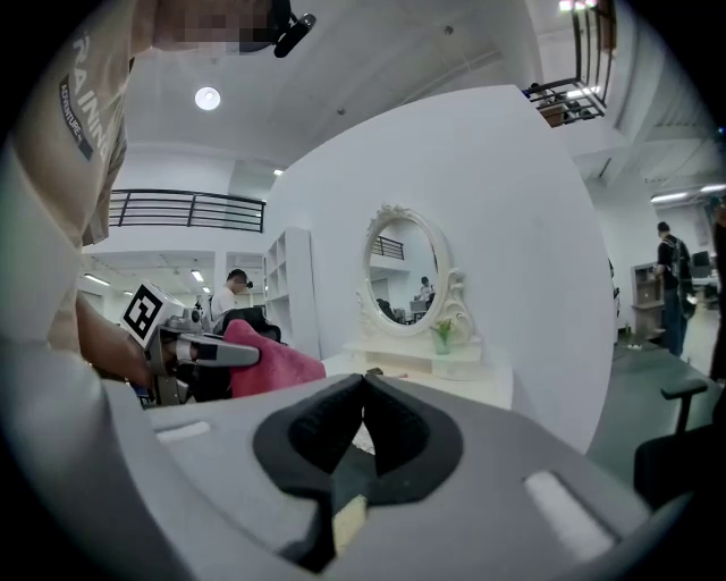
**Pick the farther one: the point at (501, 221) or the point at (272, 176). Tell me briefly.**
Looks like the point at (272, 176).

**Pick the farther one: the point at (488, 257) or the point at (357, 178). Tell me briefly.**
Looks like the point at (357, 178).

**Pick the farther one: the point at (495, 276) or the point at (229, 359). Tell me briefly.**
Looks like the point at (495, 276).

